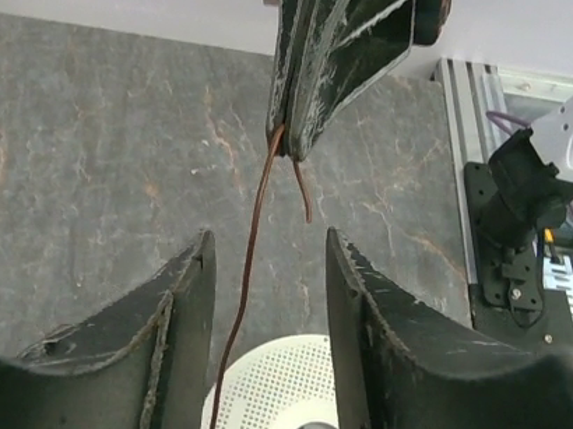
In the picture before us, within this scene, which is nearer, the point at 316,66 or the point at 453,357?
the point at 453,357

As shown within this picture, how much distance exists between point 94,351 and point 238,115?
657 millimetres

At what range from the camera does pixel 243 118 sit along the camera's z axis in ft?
2.332

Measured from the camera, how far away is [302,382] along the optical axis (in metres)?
0.466

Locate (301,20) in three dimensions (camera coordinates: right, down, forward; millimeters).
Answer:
(5, -62, 171)

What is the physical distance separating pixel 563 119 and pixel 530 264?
0.187 m

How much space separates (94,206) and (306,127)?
0.487 m

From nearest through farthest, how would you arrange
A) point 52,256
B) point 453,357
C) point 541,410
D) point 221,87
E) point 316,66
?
point 541,410, point 453,357, point 316,66, point 52,256, point 221,87

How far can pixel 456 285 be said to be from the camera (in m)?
0.616

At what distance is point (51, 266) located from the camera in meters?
0.561

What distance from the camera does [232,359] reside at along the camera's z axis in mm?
536

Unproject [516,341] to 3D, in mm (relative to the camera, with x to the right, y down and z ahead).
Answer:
(240, 132, 585)

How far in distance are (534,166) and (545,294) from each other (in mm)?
167

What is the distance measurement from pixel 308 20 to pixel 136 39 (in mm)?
662

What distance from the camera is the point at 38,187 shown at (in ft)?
1.999

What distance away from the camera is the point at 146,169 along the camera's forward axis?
643 mm

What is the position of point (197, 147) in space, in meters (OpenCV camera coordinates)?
(-0.110, -0.084, 0.673)

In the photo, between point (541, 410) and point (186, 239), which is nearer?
point (541, 410)

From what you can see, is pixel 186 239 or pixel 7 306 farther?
pixel 186 239

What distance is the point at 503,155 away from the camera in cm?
56.8

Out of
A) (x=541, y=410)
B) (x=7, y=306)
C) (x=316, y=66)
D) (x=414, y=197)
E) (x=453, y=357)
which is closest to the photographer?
(x=541, y=410)

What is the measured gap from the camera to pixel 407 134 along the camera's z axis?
73.5cm

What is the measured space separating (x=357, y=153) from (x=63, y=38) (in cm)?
44.1
